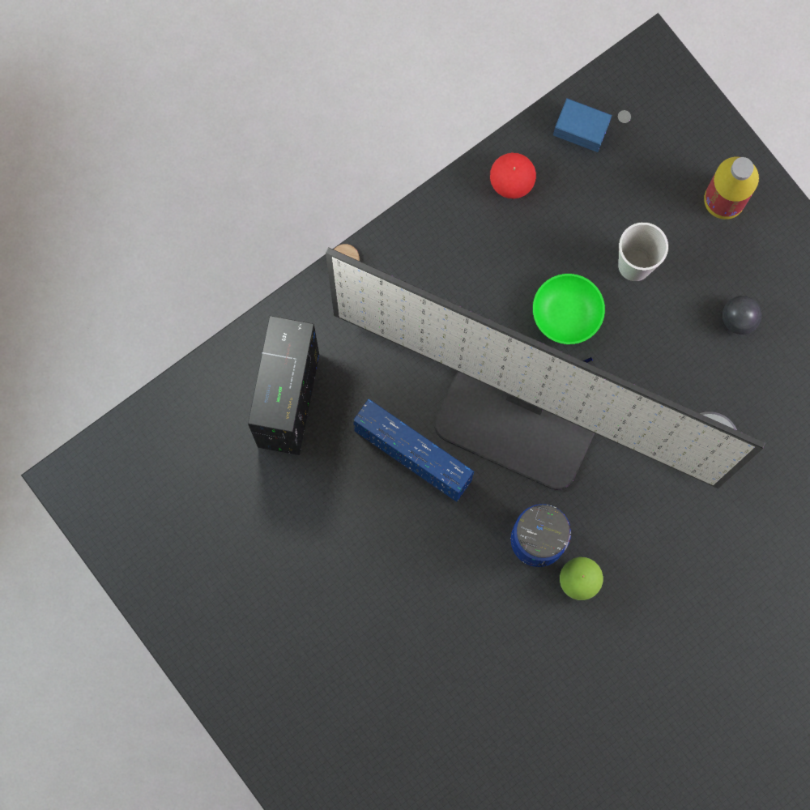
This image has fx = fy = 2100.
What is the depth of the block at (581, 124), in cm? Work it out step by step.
Real span ≈ 7.1 cm
Edges: (560, 116), (604, 133)
Span in pixels = √((604 - 560)² + (133 - 116)²) = 47 px
Depth = focal length · real span / span in pixels = 2100 · 7.1 / 47 = 317.2 cm
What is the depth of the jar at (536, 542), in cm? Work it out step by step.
Real span ≈ 9.4 cm
Edges: (526, 564), (554, 507)
Span in pixels = √((554 - 526)² + (564 - 507)²) = 64 px
Depth = focal length · real span / span in pixels = 2100 · 9.4 / 64 = 308.4 cm
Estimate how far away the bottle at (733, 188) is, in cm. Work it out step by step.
Real span ≈ 6.0 cm
Edges: (712, 177), (749, 197)
Span in pixels = √((749 - 712)² + (197 - 177)²) = 42 px
Depth = focal length · real span / span in pixels = 2100 · 6.0 / 42 = 300.0 cm
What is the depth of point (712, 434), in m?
2.63
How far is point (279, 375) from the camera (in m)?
2.86
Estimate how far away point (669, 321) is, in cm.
309.7
